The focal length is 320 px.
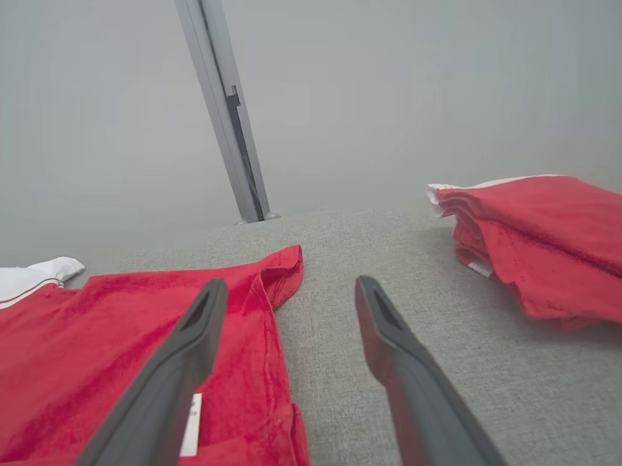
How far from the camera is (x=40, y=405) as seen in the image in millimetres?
178

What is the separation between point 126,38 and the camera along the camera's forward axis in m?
0.554

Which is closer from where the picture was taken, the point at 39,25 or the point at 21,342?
the point at 21,342

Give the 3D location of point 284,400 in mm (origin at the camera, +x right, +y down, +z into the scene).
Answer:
(-14, 85, 154)

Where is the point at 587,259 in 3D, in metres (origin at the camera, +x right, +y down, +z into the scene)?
(0.165, 0.016, 0.198)

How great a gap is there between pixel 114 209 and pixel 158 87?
290 millimetres

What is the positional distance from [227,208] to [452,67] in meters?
0.517

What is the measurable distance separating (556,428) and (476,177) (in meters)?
0.645

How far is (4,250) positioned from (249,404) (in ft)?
3.034

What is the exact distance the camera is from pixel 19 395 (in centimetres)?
19.0

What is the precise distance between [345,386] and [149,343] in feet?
0.449

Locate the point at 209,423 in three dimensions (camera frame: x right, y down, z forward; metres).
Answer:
(-0.056, 0.104, 0.162)

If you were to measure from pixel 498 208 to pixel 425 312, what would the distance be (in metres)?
0.083

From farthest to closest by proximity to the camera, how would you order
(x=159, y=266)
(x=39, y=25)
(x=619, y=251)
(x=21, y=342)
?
(x=39, y=25), (x=159, y=266), (x=21, y=342), (x=619, y=251)

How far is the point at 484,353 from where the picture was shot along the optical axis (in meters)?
0.195

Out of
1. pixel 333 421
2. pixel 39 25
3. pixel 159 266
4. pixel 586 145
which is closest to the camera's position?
pixel 333 421

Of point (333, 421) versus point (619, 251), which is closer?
point (333, 421)

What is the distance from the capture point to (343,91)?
62.7 cm

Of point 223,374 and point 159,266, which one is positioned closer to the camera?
point 223,374

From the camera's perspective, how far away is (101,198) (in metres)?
0.683

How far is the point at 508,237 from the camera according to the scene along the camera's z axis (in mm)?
216

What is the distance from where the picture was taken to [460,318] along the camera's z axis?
0.721 ft

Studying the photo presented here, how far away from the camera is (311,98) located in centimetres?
62.9
